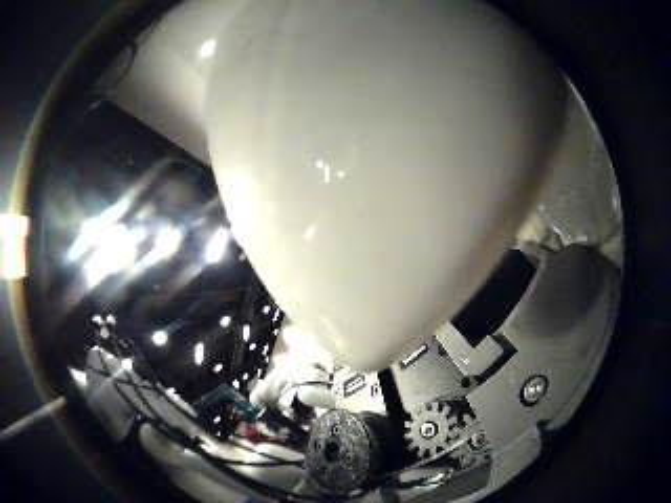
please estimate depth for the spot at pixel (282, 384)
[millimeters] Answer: 488 millimeters
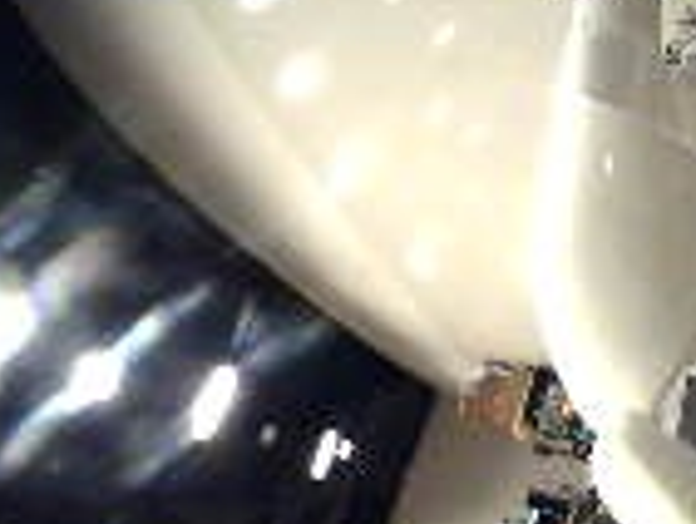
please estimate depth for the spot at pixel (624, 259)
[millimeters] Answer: 43 millimeters
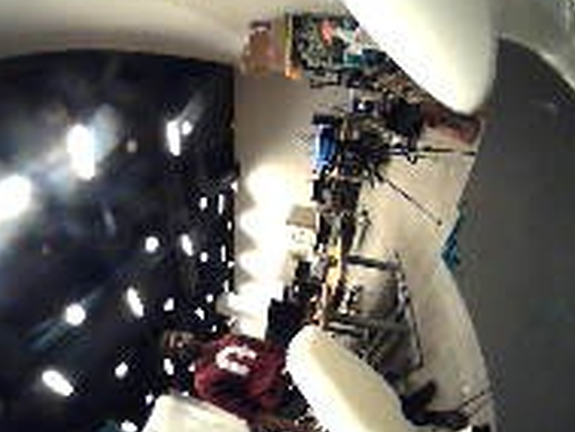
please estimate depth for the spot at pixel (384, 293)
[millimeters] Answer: 2599 millimeters
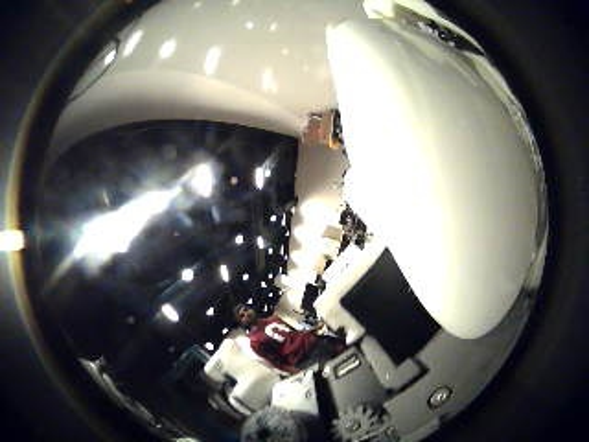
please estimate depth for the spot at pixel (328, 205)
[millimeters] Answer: 4921 millimeters
